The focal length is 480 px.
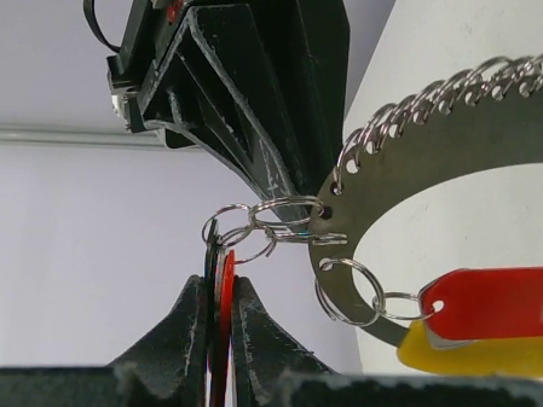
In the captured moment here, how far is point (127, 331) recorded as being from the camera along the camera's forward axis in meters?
0.743

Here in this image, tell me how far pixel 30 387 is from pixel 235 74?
13.8 centimetres

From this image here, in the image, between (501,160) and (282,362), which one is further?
(501,160)

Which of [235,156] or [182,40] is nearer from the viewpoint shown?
[182,40]

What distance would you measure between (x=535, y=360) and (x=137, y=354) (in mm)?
128

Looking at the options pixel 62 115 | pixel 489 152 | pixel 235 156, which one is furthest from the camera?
pixel 62 115

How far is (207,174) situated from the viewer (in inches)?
36.78

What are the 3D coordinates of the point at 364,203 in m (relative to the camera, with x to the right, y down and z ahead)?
(0.030, 0.000, 0.158)

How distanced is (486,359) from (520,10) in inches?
14.87

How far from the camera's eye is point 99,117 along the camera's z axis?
89.6 cm

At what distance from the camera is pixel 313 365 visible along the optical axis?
82mm

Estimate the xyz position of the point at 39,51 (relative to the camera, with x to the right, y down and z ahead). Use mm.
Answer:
(-379, -249, 751)

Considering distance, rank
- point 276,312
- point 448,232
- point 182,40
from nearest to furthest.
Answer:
1. point 276,312
2. point 182,40
3. point 448,232

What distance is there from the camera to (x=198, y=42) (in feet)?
0.521

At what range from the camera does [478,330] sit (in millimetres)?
142

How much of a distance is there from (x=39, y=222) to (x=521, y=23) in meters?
0.769

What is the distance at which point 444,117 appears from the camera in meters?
0.146

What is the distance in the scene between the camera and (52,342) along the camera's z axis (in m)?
0.716

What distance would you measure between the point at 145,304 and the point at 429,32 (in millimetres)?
572

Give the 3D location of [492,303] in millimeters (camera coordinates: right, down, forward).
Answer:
(63, 29, 140)

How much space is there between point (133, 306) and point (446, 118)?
71.0cm

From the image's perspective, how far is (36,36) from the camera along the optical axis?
2.390 ft
